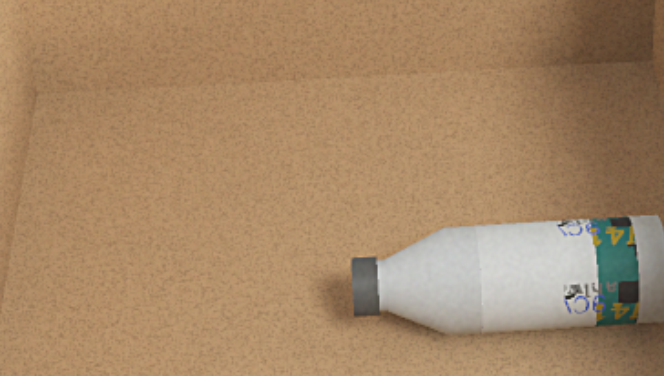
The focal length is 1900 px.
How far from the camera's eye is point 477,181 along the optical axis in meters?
1.074

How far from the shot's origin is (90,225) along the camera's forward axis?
106.2cm

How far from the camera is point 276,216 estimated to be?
1.059 meters

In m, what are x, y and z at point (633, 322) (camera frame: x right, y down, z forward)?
(0.153, 0.068, 0.956)

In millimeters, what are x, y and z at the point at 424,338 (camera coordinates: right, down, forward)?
(47, 77, 974)

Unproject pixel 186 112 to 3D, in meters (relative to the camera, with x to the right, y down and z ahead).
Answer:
(-0.086, -0.045, 1.141)

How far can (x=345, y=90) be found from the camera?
3.774ft

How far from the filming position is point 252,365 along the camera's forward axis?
96.6 centimetres

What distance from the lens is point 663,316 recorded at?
0.951 metres

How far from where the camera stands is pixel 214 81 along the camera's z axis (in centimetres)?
116.1

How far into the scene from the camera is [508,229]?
95.5 cm

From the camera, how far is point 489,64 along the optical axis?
115.8 cm
